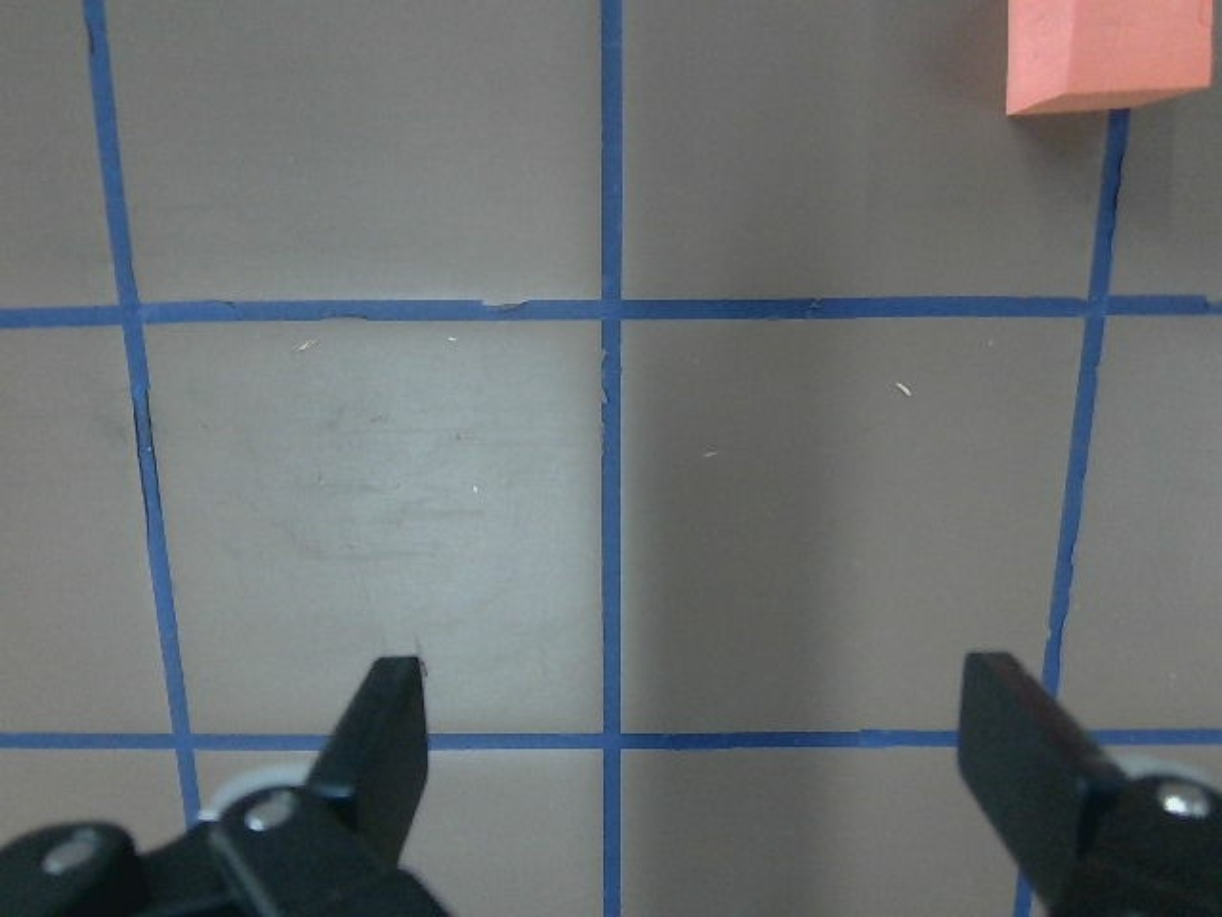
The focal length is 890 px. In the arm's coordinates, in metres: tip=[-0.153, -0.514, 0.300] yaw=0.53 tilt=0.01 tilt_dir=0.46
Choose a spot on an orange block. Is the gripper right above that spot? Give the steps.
Orange block: at (1083, 56)
Where the gripper would land: (653, 409)
Gap right in the picture ≈ 0.175 m
Gap up in the picture ≈ 0.152 m
Picture right, in the arm's axes = (cos(yaw), sin(yaw)) = (cos(0.53), sin(0.53)) = (0.863, 0.506)
Picture up, in the arm's axes = (-sin(yaw), cos(yaw)) = (-0.506, 0.863)
Move = gap right × picture right + gap up × picture up = 0.175 × (0.863, 0.506) + 0.152 × (-0.506, 0.863) = (0.074, 0.220) m
Goal = tip + move = (-0.153, -0.514) + (0.074, 0.220) = (-0.079, -0.294) m
Length of the move = √(0.074² + 0.220²) = 0.232 m
Lined up (within 0.02 m)? 0.232 ≥ 0.02, so no
